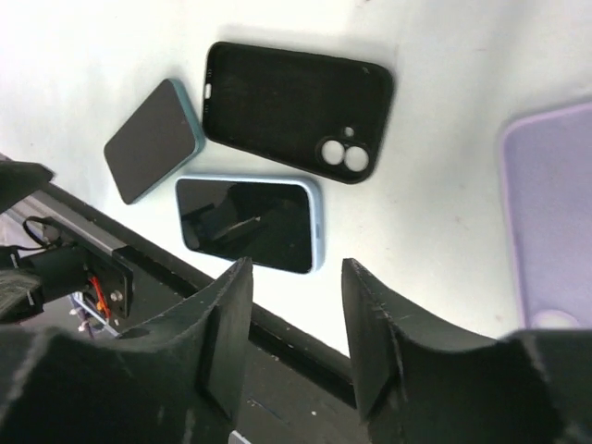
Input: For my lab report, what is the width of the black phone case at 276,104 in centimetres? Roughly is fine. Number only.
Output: 8
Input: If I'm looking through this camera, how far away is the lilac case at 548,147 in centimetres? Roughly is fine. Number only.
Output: 18
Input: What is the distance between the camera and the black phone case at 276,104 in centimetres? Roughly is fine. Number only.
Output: 26
